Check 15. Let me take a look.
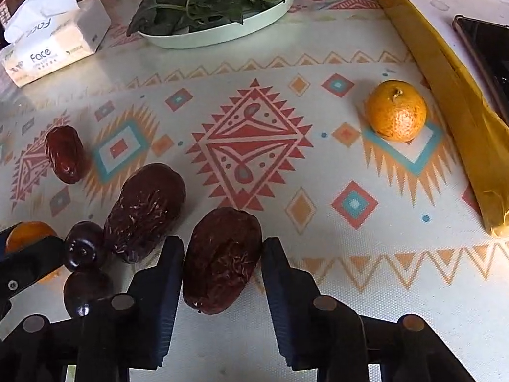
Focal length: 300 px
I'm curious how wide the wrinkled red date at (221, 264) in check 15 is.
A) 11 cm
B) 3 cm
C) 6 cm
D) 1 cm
B
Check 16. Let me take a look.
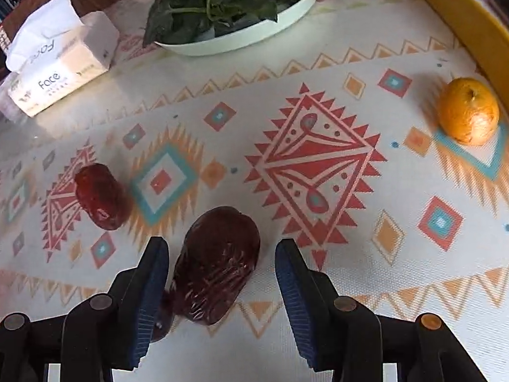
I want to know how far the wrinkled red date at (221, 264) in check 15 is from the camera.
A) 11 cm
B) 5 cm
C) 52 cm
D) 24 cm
A
